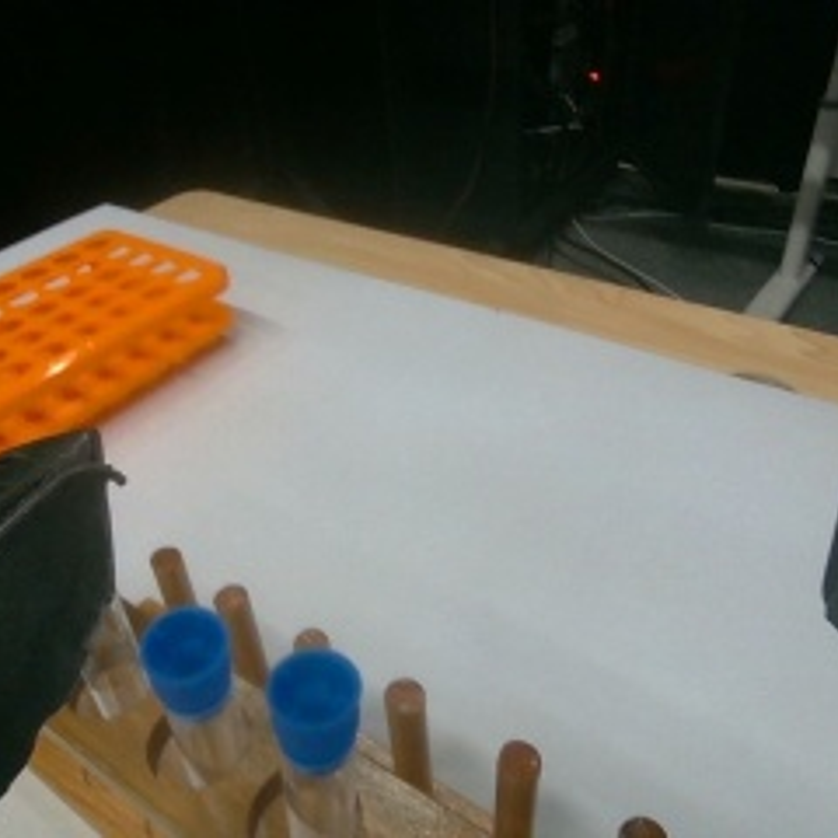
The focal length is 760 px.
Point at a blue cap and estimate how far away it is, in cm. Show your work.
Location: (315, 679)
Opposite edges: (315, 651), (315, 773)
Span in pixels = 773 - 651 = 122 px
Physical span ~ 2.1 cm
Distance = focal length * physical span / span in pixels = 760 * 2.1 / 122 = 13.1 cm
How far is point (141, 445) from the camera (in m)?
0.393
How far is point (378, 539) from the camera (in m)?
0.328
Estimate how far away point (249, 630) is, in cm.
21.9
